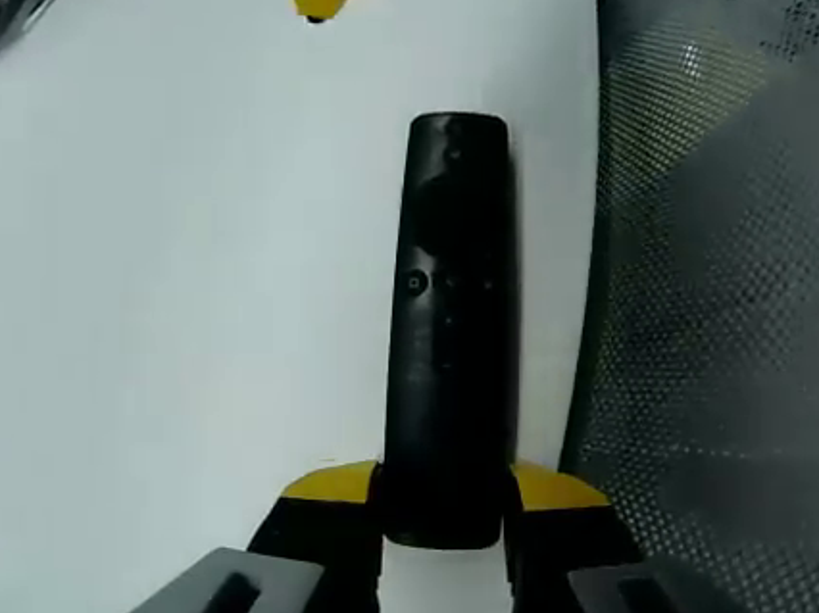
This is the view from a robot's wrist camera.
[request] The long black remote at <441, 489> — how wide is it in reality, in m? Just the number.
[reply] 0.038
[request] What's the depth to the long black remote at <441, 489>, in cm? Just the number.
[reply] 10.3
